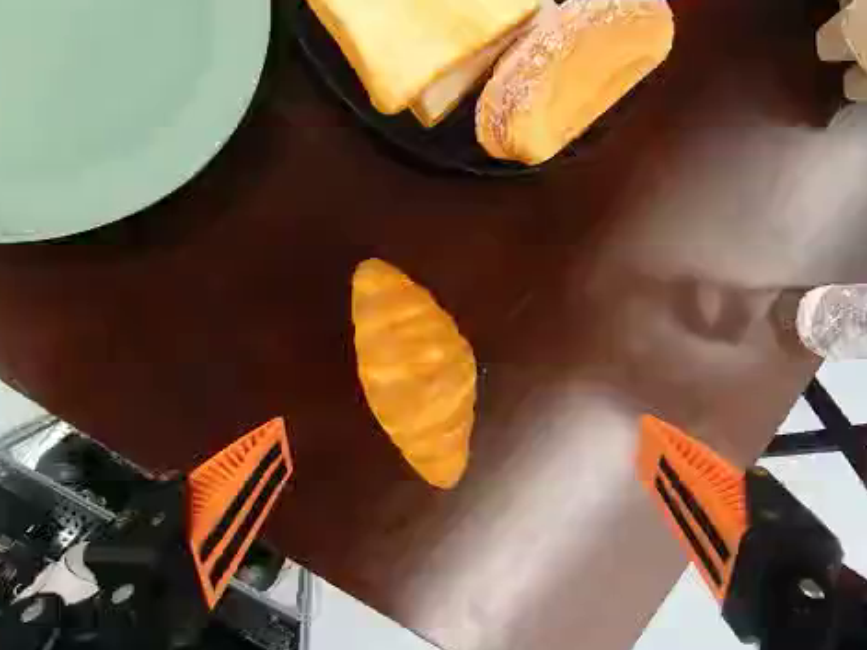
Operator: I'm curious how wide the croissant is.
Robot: 6.6 centimetres.
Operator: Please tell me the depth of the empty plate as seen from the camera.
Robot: 21.2 centimetres.
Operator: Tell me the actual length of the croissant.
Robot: 12.4 centimetres.
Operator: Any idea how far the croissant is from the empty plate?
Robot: 24.9 centimetres.
